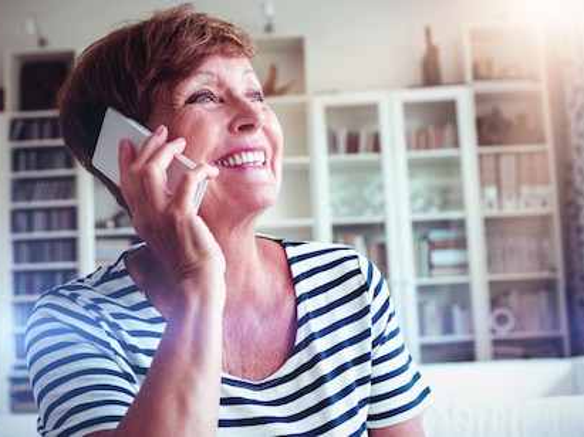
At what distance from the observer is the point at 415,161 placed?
2977 mm

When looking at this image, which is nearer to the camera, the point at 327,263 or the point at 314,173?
the point at 327,263

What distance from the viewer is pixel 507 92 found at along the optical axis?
3.03 m

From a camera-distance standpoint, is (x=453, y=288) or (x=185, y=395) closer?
(x=185, y=395)

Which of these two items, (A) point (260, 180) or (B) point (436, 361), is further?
(B) point (436, 361)

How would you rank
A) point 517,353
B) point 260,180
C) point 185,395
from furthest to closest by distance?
1. point 517,353
2. point 260,180
3. point 185,395

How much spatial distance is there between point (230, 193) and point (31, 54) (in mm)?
2713

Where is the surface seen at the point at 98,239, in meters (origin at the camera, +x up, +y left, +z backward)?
(-0.09, 0.84, -3.00)

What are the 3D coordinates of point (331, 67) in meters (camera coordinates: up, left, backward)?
(0.71, -0.19, -3.24)

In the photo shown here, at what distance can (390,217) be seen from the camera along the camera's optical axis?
2.90 meters

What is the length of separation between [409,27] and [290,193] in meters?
0.98

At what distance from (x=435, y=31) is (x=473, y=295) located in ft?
4.14

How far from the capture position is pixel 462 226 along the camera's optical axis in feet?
9.58

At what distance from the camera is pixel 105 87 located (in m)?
0.69

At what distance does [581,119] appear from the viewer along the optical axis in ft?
9.25

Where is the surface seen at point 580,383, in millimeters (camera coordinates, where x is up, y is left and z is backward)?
(-444, -774, -1846)

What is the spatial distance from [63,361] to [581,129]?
2.72 m

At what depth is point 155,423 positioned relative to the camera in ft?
1.57

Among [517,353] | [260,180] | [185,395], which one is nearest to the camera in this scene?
[185,395]

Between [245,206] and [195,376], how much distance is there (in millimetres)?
236

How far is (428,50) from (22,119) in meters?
1.84

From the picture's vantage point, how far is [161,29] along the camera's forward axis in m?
0.69

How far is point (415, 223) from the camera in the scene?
295 cm
